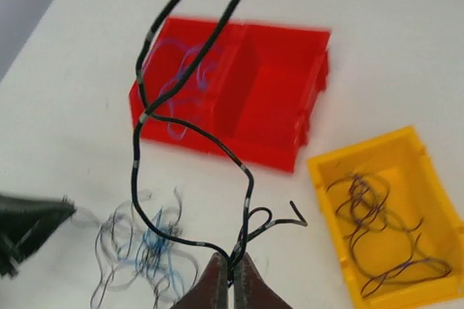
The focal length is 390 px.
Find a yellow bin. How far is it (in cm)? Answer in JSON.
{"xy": [413, 233], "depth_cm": 44.5}
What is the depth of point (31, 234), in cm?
41.6
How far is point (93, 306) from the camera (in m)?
0.524
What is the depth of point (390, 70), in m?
0.528
